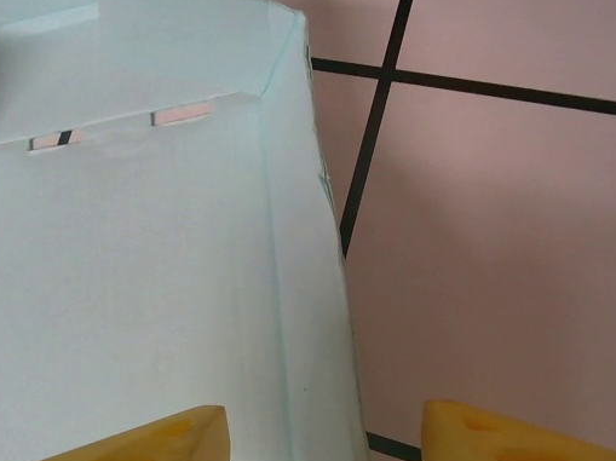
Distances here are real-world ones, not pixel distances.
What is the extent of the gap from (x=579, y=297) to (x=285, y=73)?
0.319ft

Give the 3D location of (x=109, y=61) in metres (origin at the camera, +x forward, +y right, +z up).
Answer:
(0.164, -0.067, 0.057)

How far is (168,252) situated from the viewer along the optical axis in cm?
14.4

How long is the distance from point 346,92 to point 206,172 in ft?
0.159

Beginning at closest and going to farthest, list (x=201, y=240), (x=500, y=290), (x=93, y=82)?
1. (x=500, y=290)
2. (x=201, y=240)
3. (x=93, y=82)

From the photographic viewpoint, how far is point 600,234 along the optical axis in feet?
0.395

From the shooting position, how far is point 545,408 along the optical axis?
114 millimetres

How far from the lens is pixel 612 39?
0.131 metres

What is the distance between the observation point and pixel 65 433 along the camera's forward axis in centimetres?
13.8

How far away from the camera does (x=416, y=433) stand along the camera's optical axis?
0.390 feet

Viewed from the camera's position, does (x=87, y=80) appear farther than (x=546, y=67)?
Yes

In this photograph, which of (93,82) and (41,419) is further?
(93,82)

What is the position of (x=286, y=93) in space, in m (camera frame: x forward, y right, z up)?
(0.135, -0.006, 0.038)

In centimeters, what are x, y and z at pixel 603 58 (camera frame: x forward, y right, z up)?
(13.0, 8.0, 4.7)

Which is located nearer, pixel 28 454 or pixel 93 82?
pixel 28 454

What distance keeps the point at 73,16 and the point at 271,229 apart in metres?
0.109

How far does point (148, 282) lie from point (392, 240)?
73mm

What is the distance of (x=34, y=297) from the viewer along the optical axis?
0.150 meters

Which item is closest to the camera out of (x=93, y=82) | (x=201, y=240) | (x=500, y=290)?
(x=500, y=290)

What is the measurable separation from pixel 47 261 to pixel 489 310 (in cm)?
13.4

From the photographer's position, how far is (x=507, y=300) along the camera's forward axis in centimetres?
12.2

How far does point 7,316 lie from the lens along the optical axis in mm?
151

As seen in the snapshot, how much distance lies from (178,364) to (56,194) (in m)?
0.071
